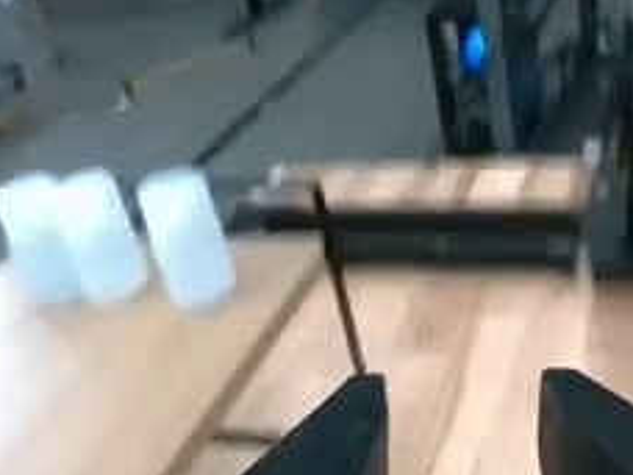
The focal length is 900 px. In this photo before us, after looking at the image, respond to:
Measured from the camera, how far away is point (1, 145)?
13.115 feet

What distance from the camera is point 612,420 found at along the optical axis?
87mm

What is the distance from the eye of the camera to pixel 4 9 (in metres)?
5.192

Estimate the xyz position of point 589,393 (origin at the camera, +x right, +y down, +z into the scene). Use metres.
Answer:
(0.030, 0.017, 0.096)

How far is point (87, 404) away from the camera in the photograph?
0.391 m

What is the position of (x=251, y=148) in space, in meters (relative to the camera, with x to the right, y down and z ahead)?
(-0.230, -0.318, 3.286)

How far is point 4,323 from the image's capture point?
0.471 metres

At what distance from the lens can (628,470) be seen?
0.075 meters

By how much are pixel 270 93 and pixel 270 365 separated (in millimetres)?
3286

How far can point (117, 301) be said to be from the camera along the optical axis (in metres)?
0.466

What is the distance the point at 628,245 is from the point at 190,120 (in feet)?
10.673

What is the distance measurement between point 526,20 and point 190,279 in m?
2.219

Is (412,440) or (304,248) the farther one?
(412,440)

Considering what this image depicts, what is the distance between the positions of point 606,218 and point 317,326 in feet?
0.780

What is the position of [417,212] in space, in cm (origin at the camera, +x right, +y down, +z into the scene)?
(9.0, -2.1, 78.8)

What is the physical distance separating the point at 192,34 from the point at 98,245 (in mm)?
4620

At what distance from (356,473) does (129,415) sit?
317mm

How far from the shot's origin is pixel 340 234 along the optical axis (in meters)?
0.780

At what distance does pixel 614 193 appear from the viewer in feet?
2.325
